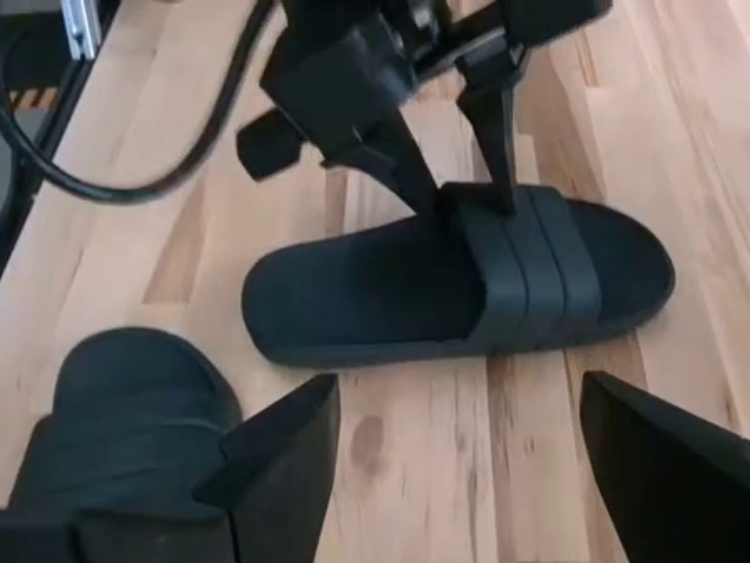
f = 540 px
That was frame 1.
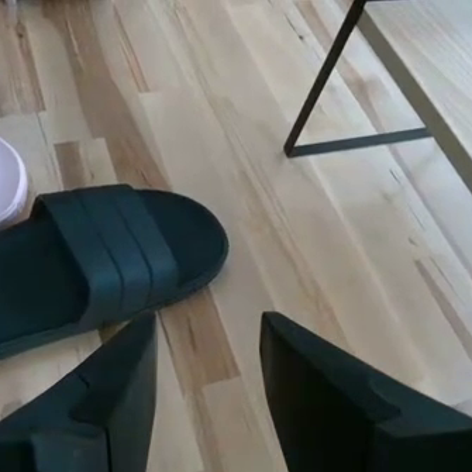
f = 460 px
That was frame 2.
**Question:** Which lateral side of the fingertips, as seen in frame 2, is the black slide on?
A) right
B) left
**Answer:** B

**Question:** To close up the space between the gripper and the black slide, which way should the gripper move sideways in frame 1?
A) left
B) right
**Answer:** B

